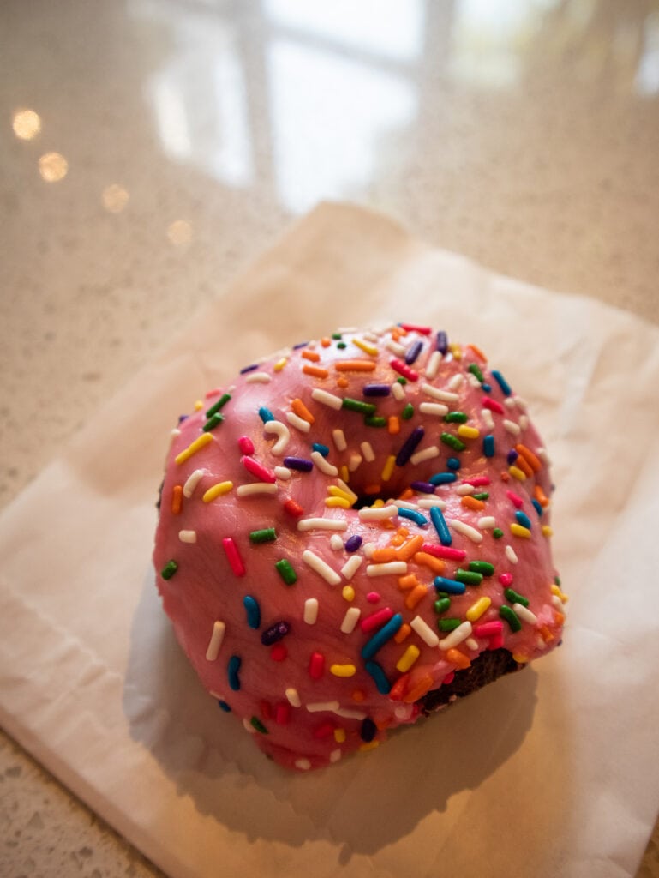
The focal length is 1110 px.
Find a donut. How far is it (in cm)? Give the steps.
Pixel: (357, 538)
Opposite edges: (255, 741), (459, 344)
Apparent size = sqrt((459 - 255)**2 + (741 - 344)**2) = 446 px
True size ~ 8.3 cm
Distance from the camera = focal length * true size / apparent size = 1110 * 8.3 / 446 = 20.7 cm
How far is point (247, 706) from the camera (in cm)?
20.5
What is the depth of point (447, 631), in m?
0.197
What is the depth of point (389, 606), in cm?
19.8
